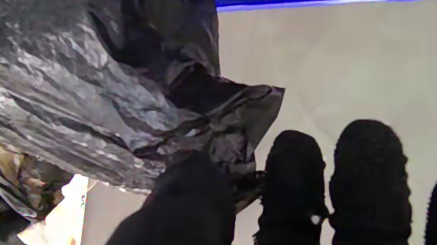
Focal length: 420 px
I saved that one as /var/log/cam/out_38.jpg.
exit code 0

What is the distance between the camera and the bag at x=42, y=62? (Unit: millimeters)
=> 126 millimetres
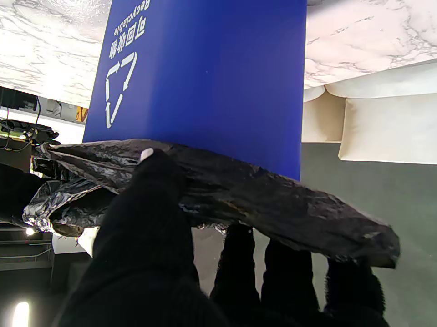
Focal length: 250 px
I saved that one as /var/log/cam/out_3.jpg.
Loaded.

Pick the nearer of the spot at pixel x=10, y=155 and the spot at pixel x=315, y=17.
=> the spot at pixel x=315, y=17
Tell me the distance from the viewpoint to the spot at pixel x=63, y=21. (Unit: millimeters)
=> 410 millimetres
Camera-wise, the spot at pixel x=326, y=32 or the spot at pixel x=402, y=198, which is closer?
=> the spot at pixel x=326, y=32
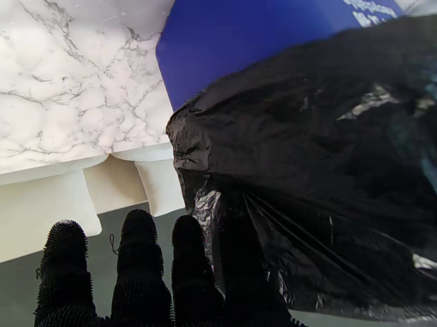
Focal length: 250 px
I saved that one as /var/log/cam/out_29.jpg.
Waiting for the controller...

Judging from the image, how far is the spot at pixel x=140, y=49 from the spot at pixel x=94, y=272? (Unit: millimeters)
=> 422 millimetres
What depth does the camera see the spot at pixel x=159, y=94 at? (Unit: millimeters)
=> 338 millimetres
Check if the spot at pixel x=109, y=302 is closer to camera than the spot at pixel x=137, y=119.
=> no
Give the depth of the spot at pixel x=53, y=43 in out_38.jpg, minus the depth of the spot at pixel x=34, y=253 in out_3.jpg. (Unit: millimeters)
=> -5120 millimetres
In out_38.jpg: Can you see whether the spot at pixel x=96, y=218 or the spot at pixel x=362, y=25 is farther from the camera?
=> the spot at pixel x=96, y=218
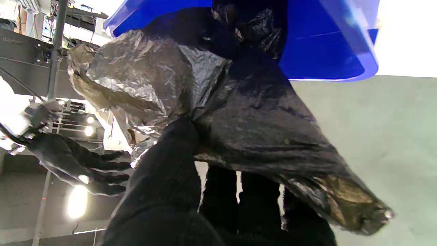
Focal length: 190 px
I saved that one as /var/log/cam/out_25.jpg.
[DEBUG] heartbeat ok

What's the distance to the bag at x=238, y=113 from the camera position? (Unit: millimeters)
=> 96 millimetres
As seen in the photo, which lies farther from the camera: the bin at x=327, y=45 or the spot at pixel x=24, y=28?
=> the spot at pixel x=24, y=28
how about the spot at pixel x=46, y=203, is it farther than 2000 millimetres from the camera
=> yes
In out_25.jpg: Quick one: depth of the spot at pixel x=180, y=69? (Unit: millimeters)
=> 109 millimetres
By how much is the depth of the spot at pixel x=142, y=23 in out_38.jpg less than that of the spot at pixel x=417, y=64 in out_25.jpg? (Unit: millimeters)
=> 254 millimetres
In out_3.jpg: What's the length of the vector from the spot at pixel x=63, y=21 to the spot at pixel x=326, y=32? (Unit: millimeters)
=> 400 millimetres
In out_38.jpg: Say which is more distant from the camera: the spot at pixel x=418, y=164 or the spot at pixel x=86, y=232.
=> the spot at pixel x=86, y=232
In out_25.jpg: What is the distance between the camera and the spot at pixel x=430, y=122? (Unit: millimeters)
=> 355 millimetres
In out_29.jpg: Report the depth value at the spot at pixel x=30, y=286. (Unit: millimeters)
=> 396 millimetres
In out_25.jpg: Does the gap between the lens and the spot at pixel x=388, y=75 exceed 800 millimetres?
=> no
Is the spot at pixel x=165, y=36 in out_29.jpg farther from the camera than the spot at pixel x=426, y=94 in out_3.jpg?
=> no
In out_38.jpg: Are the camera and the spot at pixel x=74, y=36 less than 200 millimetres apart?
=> yes
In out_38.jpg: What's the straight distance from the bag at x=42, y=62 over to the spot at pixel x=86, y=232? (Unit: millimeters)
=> 1030 millimetres
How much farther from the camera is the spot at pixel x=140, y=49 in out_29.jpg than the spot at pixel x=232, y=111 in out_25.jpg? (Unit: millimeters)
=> 149 millimetres
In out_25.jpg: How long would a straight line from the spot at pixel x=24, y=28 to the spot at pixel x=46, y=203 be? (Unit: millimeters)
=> 3084 millimetres
